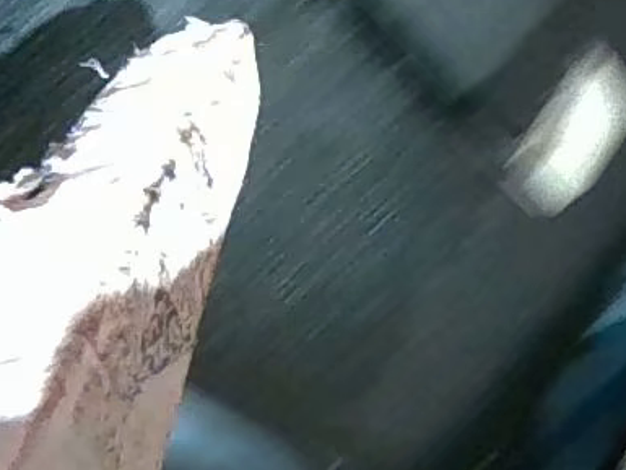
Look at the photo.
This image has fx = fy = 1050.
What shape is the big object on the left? Long, tapering to a rounded tip
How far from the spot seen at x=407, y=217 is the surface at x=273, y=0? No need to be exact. roughly 51 mm
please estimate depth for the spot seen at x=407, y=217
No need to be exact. roughly 203 mm
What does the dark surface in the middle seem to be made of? Possibly wood, with streaky grain-like marks
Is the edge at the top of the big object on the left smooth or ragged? Ragged
